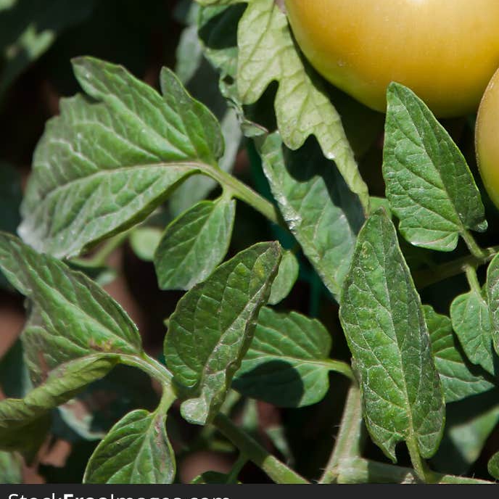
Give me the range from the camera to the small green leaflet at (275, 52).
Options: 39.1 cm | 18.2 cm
39.1 cm
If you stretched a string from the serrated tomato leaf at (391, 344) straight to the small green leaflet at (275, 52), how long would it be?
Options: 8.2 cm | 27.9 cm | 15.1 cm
8.2 cm
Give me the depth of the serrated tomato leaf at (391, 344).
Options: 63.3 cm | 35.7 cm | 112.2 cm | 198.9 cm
35.7 cm
